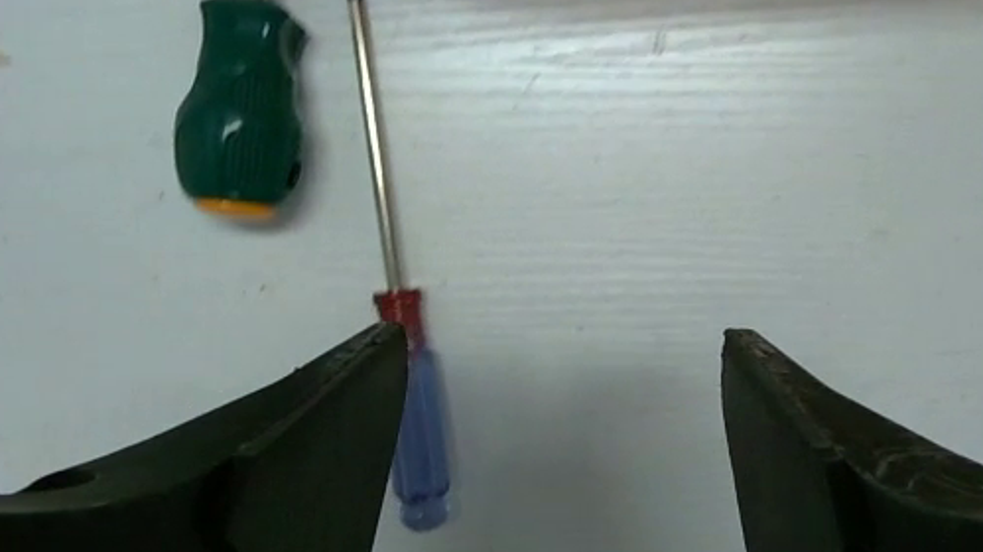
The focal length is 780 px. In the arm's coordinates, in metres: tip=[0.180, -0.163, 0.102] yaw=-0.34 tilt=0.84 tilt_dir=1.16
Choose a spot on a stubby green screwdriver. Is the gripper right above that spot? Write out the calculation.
Stubby green screwdriver: at (239, 123)
Where the gripper would land: (550, 297)
Error right in the image ≈ -0.083 m
Error up in the image ≈ 0.050 m
Image right, in the arm's axes = (cos(yaw), sin(yaw)) = (cos(-0.34), sin(-0.34)) = (0.943, -0.333)
Image up, in the arm's axes = (-sin(yaw), cos(yaw)) = (0.333, 0.943)
Move = error right * image right + error up * image up = -0.083 * (0.943, -0.333) + 0.050 * (0.333, 0.943) = (-0.062, 0.075) m
New position = tip + move = (0.180, -0.163) + (-0.062, 0.075) = (0.118, -0.088) m
Distance to move = sqrt((-0.062)^2 + 0.075^2) = 0.097 m
Lined up (within 0.02 m)? 0.097 >= 0.02, so no
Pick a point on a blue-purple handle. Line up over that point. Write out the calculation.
Blue-purple handle: at (420, 438)
Where the gripper would land: (550, 297)
Error right in the image ≈ -0.039 m
Error up in the image ≈ -0.042 m
Image right, in the arm's axes = (cos(yaw), sin(yaw)) = (cos(-0.34), sin(-0.34)) = (0.943, -0.333)
Image up, in the arm's axes = (-sin(yaw), cos(yaw)) = (0.333, 0.943)
Move = error right * image right + error up * image up = -0.039 * (0.943, -0.333) + (-0.042) * (0.333, 0.943) = (-0.051, -0.027) m
New position = tip + move = (0.180, -0.163) + (-0.051, -0.027) = (0.129, -0.190) m
Distance to move = sqrt((-0.051)^2 + (-0.027)^2) = 0.058 m
Lined up before the move (within 0.02 m)? 0.058 >= 0.02, so no
